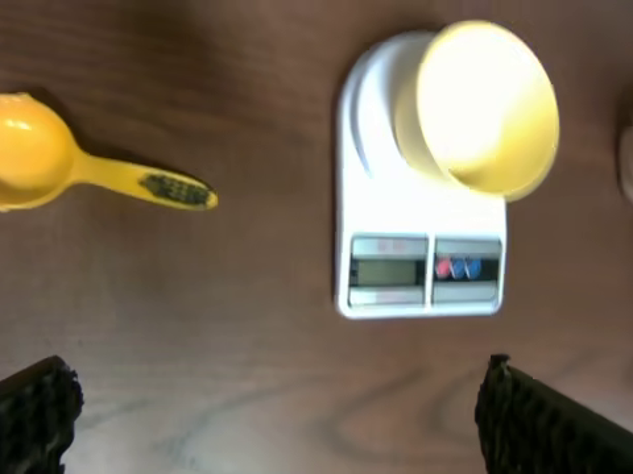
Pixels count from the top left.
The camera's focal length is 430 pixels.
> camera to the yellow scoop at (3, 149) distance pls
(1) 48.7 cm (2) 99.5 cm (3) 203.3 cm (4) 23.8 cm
(4) 23.8 cm
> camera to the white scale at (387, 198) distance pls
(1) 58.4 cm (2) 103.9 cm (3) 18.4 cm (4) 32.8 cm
(4) 32.8 cm
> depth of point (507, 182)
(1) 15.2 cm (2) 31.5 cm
(2) 31.5 cm
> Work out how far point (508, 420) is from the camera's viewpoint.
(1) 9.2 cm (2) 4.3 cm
(1) 9.2 cm
